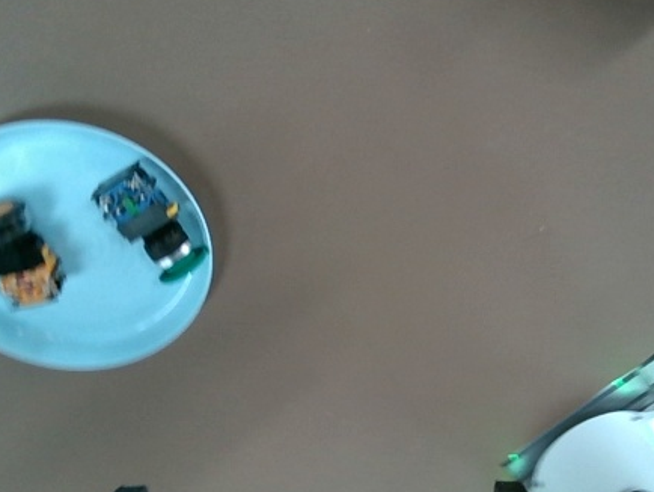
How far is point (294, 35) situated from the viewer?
382 millimetres

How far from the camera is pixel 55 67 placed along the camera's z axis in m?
0.37

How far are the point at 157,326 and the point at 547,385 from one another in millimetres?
371

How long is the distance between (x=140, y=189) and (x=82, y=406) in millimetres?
210

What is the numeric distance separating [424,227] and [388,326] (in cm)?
9.5

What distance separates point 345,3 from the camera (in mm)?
379

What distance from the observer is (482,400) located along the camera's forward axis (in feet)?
1.81

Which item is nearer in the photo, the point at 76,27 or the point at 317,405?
the point at 76,27

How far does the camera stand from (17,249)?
0.39 meters

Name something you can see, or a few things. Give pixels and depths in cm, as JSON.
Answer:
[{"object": "orange switch", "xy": [14, 252], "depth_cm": 38.6}, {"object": "blue-green switch", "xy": [146, 216], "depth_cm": 38.8}, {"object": "plate", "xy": [85, 337], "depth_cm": 44.9}]

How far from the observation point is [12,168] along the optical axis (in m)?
0.39

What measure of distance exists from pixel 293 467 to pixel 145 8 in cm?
40.6

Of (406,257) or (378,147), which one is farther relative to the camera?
(406,257)

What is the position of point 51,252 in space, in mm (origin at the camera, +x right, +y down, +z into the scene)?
(-187, 5, 410)

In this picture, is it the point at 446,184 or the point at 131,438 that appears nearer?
the point at 446,184

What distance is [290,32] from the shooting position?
38.1 cm

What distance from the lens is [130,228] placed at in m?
0.39

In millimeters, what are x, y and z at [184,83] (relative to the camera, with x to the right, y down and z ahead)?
(-91, -104, 385)
